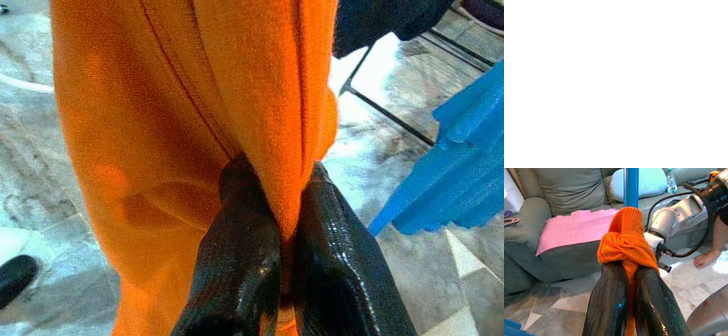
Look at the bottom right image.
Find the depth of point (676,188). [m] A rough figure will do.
1.11 meters

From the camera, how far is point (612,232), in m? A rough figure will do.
0.09 meters

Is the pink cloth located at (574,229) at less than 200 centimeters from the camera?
Yes

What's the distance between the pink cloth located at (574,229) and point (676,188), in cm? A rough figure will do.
85 centimeters

